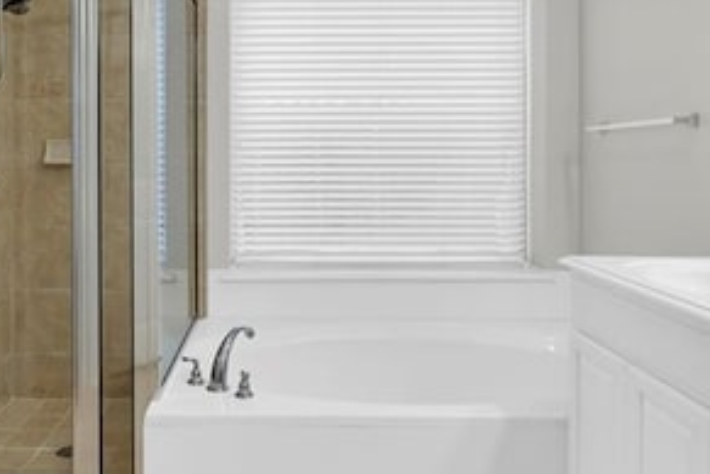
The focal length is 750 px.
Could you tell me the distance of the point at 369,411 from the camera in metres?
2.20

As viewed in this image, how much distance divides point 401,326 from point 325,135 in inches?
34.4

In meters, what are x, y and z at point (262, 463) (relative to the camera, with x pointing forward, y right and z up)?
(2.16, -0.27, -0.63)

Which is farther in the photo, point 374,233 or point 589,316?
point 374,233

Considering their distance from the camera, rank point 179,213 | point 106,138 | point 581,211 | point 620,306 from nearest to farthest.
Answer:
point 620,306 < point 106,138 < point 179,213 < point 581,211

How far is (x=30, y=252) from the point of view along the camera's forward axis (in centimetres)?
244

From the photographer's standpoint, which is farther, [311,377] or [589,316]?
[311,377]

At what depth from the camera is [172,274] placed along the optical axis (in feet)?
8.61

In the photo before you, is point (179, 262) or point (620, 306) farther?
point (179, 262)

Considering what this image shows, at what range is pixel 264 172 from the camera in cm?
328

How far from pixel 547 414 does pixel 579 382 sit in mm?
192

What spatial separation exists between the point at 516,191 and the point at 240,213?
1.22 m

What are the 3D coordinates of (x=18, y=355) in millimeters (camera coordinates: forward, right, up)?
(2550, -1175, -409)

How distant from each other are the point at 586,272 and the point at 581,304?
123mm

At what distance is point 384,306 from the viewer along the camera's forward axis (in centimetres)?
326

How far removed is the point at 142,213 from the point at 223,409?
0.62 m

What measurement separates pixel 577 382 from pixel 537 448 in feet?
0.84

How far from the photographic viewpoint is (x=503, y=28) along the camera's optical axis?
331 cm

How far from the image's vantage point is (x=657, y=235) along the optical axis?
107 inches

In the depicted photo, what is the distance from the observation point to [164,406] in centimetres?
219

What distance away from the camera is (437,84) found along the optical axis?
330cm

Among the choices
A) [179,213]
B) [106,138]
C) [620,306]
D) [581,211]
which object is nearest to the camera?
[620,306]

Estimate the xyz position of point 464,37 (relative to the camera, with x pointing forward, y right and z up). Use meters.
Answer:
(3.29, 0.47, 0.88)
